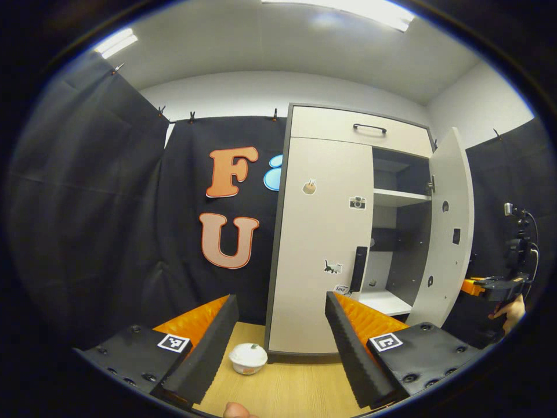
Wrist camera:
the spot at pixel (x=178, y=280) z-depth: 100 centimetres
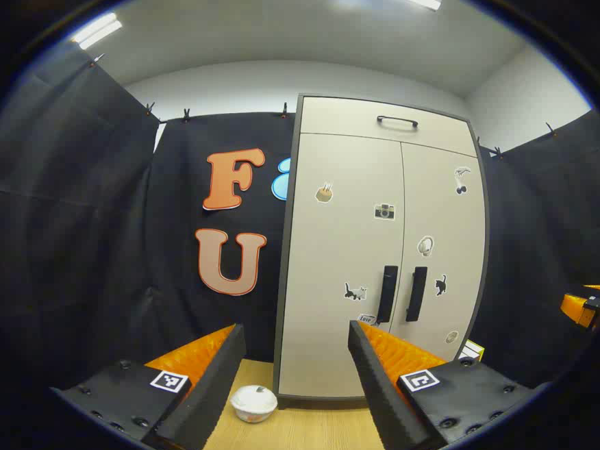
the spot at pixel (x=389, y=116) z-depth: 52 centimetres
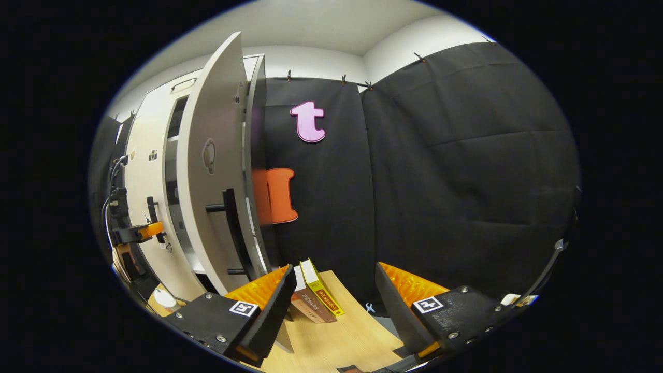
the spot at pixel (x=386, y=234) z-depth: 51 centimetres
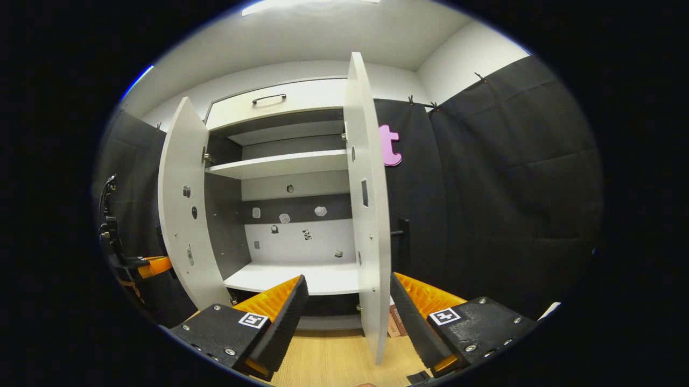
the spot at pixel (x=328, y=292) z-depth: 46 centimetres
